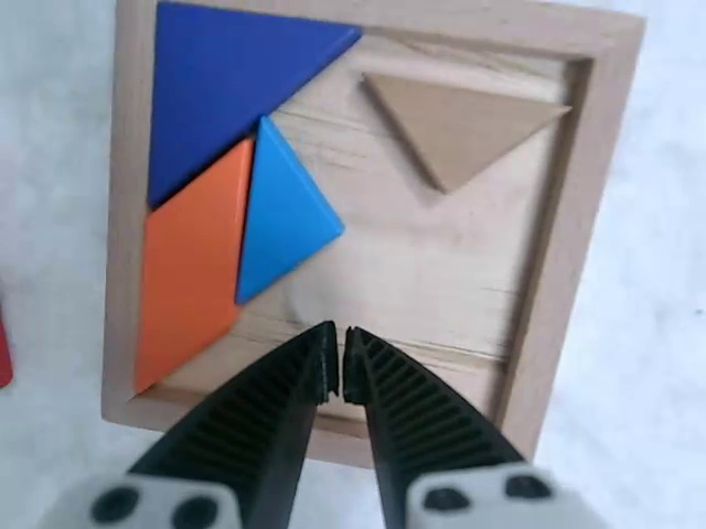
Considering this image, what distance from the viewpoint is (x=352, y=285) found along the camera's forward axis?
0.449 ft

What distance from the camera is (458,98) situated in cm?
12.4

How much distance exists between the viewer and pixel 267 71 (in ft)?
0.40

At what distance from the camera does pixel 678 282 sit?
13.2 cm

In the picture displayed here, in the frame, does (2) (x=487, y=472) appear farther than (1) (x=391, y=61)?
No

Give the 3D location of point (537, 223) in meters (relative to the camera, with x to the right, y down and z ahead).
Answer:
(0.046, -0.011, 0.131)

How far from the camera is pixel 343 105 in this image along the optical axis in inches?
4.98

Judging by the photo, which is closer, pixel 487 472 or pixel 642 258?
pixel 487 472

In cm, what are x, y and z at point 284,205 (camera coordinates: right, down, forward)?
(-2.0, -1.5, 12.8)

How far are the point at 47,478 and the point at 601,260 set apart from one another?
0.578ft

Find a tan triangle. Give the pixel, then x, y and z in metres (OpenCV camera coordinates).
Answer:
[463, 126], at (0.026, -0.035, 0.125)

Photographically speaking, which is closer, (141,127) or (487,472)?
(487,472)

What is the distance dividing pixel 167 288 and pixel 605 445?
5.19 inches

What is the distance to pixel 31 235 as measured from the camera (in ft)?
0.45

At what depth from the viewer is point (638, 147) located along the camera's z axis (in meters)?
0.12

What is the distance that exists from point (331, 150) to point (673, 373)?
112 mm

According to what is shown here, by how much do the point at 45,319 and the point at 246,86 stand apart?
88mm

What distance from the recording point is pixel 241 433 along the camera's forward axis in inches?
3.55
